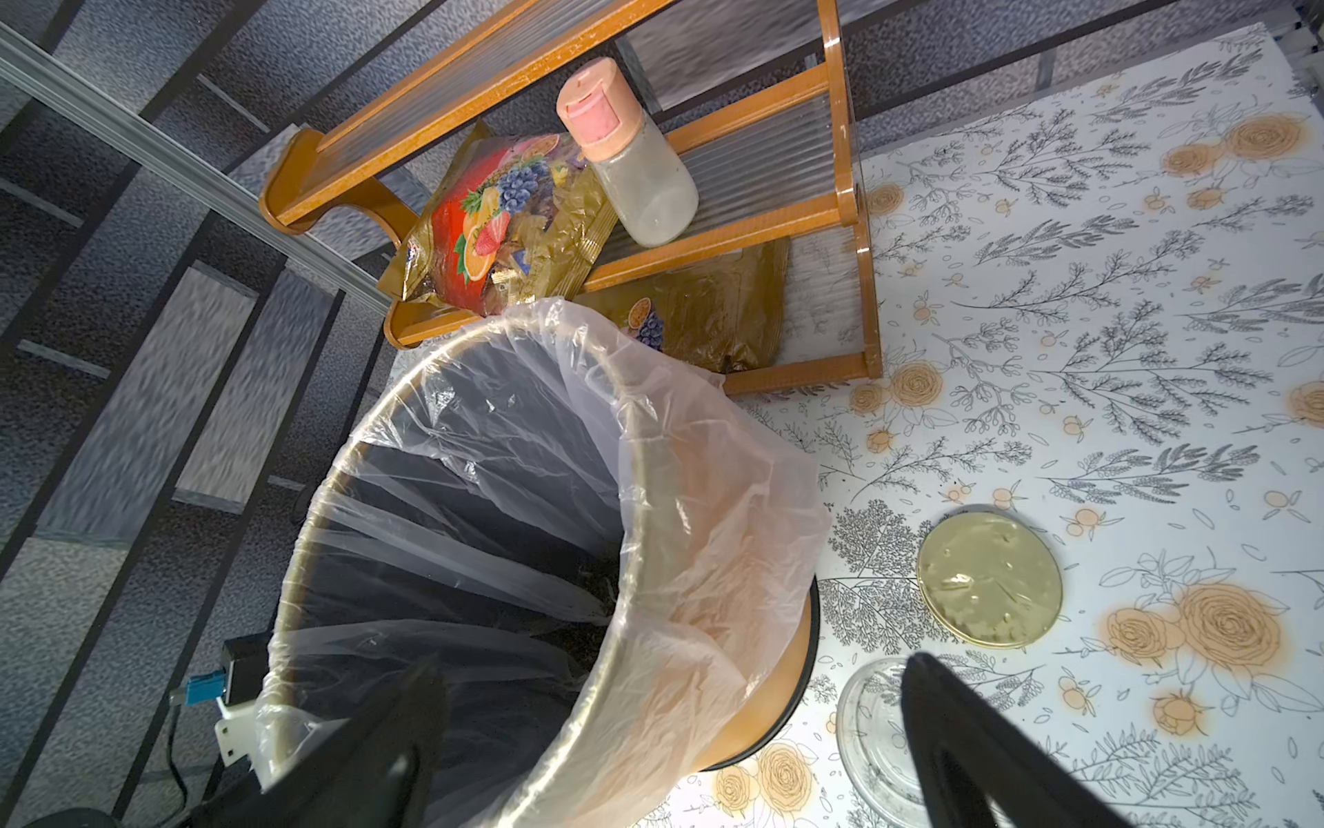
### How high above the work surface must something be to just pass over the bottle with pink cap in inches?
10.5

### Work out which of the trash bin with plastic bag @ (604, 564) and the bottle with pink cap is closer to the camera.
bottle with pink cap

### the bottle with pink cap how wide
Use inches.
2.0

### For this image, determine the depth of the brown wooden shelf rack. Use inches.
14.0

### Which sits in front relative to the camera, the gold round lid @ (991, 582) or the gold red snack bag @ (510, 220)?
gold round lid

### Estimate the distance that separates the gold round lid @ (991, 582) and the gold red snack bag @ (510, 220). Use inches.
17.8

